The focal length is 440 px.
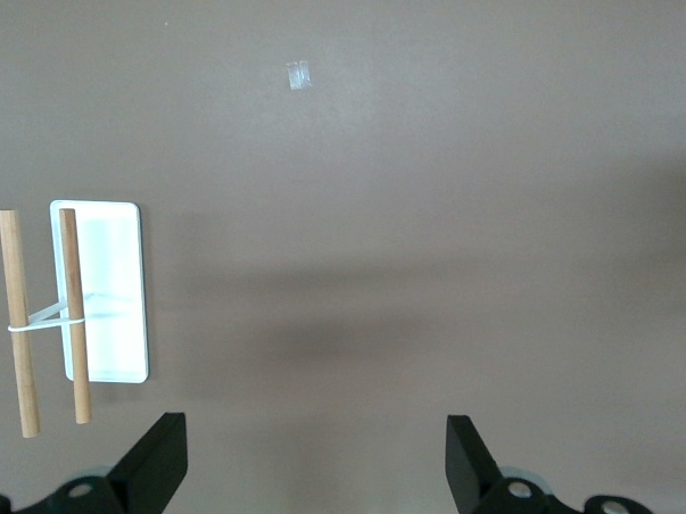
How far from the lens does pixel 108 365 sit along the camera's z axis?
1.929 feet

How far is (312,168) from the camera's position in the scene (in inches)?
21.61

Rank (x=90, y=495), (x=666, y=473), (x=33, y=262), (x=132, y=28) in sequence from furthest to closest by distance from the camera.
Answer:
1. (x=666, y=473)
2. (x=33, y=262)
3. (x=132, y=28)
4. (x=90, y=495)

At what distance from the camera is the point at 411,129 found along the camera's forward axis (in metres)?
0.540

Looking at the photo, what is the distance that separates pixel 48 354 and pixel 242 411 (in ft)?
0.891

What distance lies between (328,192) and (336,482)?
1.363 feet

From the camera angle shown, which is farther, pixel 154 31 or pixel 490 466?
pixel 154 31

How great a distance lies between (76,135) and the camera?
0.539 meters

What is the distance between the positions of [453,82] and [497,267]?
9.45 inches

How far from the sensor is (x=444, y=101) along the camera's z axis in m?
0.535

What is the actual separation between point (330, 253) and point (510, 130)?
10.67 inches

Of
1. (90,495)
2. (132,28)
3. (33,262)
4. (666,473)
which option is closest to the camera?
(90,495)

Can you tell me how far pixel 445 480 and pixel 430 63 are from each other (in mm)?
569

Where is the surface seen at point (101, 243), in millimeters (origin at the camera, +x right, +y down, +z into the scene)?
(-306, -17, 558)

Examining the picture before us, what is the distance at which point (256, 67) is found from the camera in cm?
52.5

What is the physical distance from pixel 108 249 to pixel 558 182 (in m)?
0.577

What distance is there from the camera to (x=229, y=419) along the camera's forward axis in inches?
24.15

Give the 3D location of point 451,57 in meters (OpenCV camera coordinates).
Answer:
(0.130, -0.239, 0.525)

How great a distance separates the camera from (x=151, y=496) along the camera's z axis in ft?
0.408

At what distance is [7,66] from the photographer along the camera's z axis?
52.3 centimetres

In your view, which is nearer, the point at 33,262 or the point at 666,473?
the point at 33,262

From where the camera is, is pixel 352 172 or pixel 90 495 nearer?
pixel 90 495

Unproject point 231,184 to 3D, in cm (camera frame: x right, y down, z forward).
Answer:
(-13.9, -9.0, 55.2)
